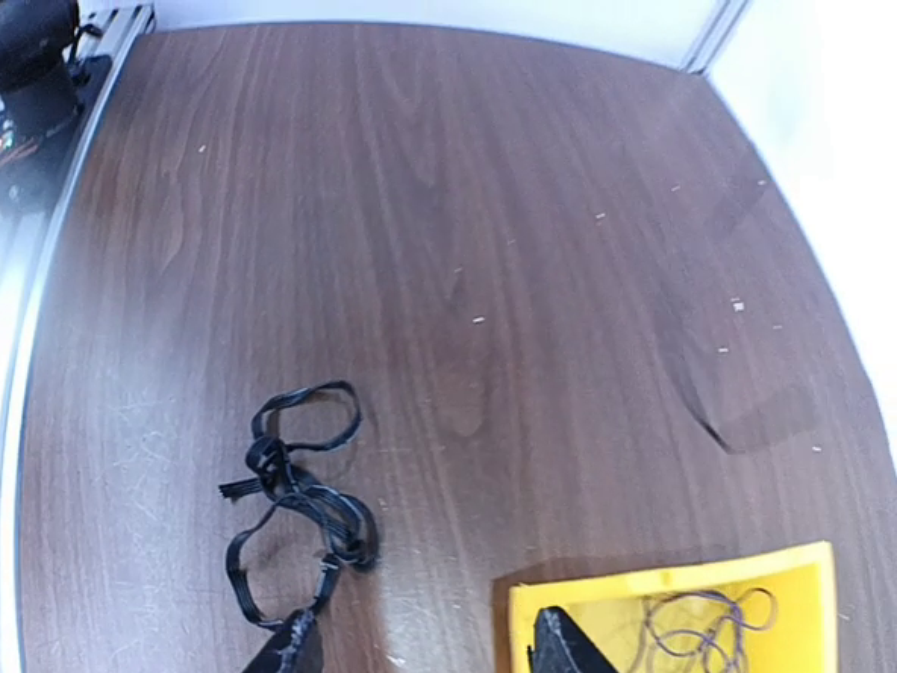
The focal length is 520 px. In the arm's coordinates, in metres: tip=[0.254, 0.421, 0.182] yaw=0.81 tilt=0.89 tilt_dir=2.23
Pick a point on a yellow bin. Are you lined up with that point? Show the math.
Yellow bin: pixel (791, 658)
Where the gripper would land, going straight down: (368, 615)
Offset right in the image ≈ 0.235 m
Offset up in the image ≈ -0.055 m
Image right, in the arm's axes = (cos(yaw), sin(yaw)) = (cos(0.81), sin(0.81)) = (0.689, 0.724)
Image up, in the arm's axes = (-sin(yaw), cos(yaw)) = (-0.724, 0.689)
Move = offset right × image right + offset up × image up = 0.235 × (0.689, 0.724) + (-0.055) × (-0.724, 0.689) = (0.202, 0.132) m
Target = tip + move = (0.254, 0.421) + (0.202, 0.132) = (0.456, 0.553) m
Length of the move = √(0.202² + 0.132²) = 0.241 m
Lined up (within 0.02 m)? 0.241 ≥ 0.02, so no
